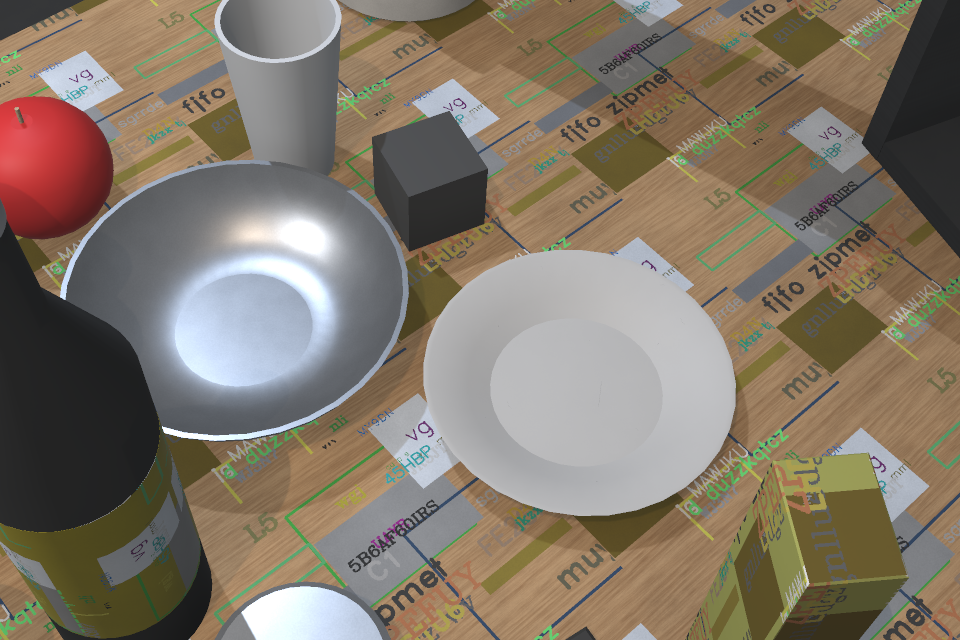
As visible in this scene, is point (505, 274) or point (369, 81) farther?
point (369, 81)

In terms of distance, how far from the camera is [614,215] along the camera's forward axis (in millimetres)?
757

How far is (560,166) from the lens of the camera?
0.777 m

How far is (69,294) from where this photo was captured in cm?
66.1

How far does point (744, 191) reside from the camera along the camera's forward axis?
2.531 feet

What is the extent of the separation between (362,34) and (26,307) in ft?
1.577

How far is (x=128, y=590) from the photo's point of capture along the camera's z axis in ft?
1.714

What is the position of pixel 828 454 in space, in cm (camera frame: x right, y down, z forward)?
(18.6, 7.2, 66.8)

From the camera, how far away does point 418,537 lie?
0.631 metres

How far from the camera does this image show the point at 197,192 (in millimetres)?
716

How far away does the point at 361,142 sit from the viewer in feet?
2.566

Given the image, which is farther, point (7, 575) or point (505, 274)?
point (505, 274)

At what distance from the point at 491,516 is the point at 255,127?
0.855ft

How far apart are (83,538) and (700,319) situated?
14.11 inches

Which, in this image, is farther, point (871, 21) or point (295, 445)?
point (871, 21)

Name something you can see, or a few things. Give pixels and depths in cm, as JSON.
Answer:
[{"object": "cup", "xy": [285, 87], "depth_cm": 67.6}, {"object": "plate", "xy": [579, 382], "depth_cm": 68.3}]

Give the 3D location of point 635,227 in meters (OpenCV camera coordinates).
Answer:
(0.094, -0.056, 0.752)

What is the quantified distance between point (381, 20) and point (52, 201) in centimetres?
27.2
